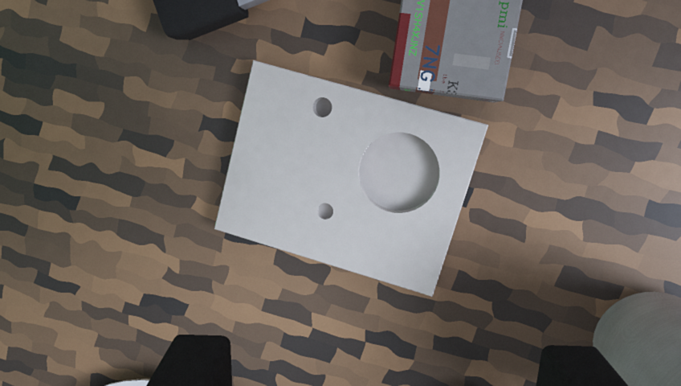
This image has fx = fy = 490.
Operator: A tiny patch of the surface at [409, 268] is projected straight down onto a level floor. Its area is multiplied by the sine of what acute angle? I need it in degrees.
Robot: 90
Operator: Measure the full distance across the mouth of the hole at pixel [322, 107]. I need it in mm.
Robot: 9
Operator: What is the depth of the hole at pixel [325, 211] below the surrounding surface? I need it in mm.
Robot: 5
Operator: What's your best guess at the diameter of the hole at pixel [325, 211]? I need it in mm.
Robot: 8
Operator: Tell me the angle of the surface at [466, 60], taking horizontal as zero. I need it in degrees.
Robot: 0
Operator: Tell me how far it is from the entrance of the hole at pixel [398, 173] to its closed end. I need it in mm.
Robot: 7
